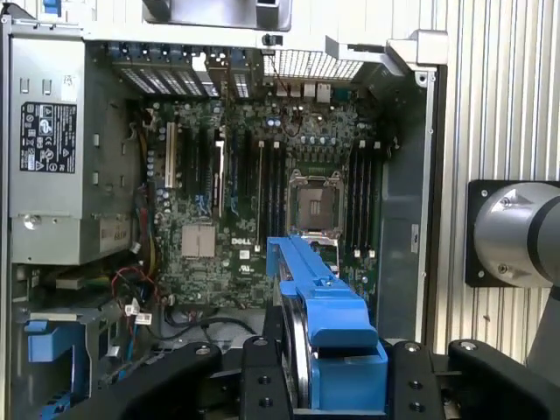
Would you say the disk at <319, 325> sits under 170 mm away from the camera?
yep

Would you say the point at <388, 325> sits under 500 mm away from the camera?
yep

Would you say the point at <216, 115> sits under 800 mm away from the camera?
yep

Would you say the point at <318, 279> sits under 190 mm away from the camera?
yep

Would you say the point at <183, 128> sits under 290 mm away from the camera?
nope

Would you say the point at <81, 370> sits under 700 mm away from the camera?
yep

